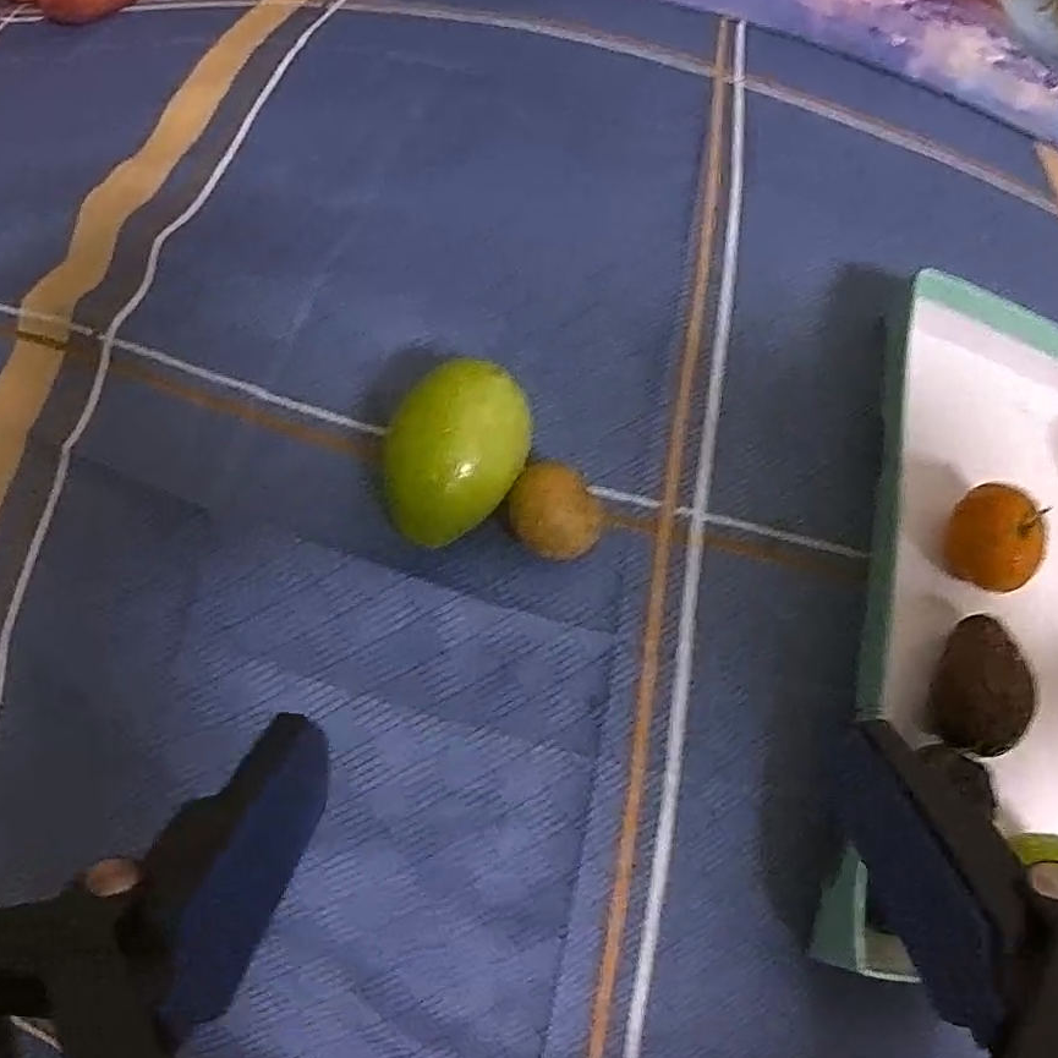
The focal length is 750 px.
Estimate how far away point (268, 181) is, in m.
0.243
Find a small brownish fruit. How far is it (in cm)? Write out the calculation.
Position in the image: (552, 508)
Opposite edges: (520, 477), (590, 547)
Apparent span = sqrt((590 - 520)**2 + (547 - 477)**2) = 99 px
True span ~ 2.6 cm
Distance = focal length * true span / apparent span = 750 * 2.6 / 99 = 19.7 cm
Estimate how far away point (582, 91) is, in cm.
28.2
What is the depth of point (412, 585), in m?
0.200
